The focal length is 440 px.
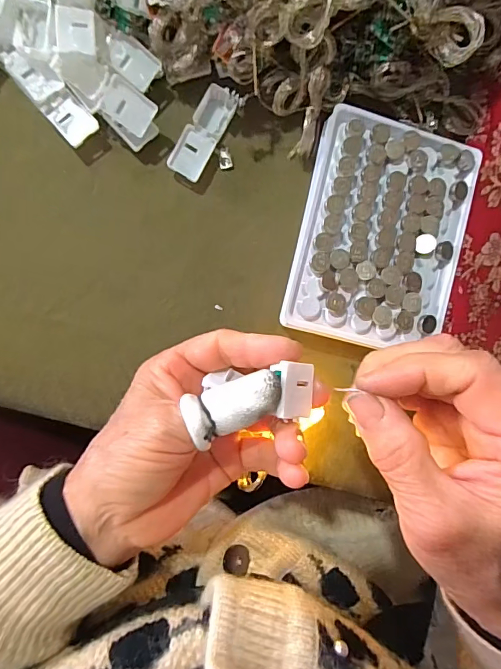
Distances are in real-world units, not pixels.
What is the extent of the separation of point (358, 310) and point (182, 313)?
10.4 centimetres

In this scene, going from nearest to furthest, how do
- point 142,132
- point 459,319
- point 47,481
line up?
point 47,481 → point 142,132 → point 459,319

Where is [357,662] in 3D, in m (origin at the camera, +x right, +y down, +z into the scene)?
(0.050, 0.154, 0.196)

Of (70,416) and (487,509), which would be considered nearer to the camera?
(487,509)

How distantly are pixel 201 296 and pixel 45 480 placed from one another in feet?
0.432

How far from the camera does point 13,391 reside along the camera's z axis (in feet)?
0.823

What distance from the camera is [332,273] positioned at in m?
0.254

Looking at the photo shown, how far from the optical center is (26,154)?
0.857 ft

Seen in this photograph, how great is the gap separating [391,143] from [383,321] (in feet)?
0.338

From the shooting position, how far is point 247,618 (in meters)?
0.194

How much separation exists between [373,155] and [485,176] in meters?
0.080

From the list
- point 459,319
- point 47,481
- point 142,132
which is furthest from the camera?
point 459,319

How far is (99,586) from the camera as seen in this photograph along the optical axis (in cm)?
20.8

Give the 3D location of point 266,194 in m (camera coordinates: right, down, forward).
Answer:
(0.010, -0.085, 0.275)

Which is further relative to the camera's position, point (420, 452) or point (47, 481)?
point (47, 481)

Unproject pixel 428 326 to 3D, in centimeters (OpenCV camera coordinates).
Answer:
(10.4, -0.4, 25.8)

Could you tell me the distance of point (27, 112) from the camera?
0.851 ft

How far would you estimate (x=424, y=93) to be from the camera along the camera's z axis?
0.933 feet

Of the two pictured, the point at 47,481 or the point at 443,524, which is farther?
the point at 47,481

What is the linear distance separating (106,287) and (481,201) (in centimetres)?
23.8

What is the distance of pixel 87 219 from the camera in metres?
0.261

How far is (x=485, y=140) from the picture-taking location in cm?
28.9

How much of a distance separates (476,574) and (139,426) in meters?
0.151
